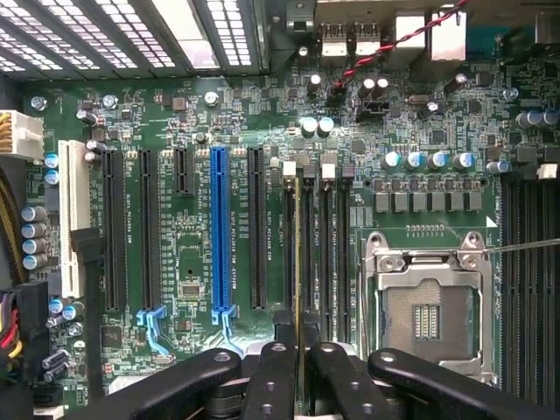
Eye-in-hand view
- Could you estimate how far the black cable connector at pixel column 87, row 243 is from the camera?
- 181mm
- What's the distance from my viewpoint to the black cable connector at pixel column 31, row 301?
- 187mm
